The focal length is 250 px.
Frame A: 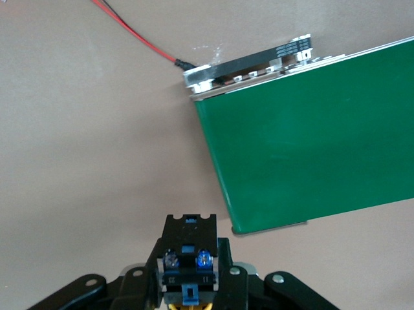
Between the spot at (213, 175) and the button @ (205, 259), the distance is 21.3 cm.
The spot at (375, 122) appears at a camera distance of 22.3 cm.
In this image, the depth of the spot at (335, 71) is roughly 20.9 cm.
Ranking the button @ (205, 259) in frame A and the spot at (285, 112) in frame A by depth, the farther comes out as the spot at (285, 112) in frame A.
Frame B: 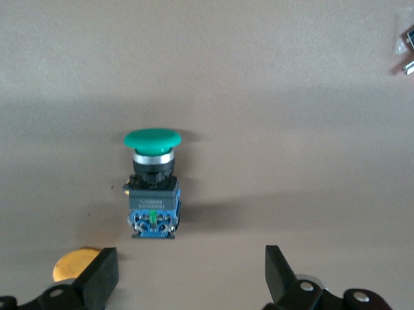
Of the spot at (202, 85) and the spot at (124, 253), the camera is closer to the spot at (202, 85).
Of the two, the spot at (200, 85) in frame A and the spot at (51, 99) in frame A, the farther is the spot at (51, 99) in frame A.
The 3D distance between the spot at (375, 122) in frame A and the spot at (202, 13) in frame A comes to 20.0 cm.
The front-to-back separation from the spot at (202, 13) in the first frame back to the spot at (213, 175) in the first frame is 6.5 cm.
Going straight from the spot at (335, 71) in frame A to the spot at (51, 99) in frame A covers 30.9 cm.
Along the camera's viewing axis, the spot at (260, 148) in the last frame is 19.7 cm out.
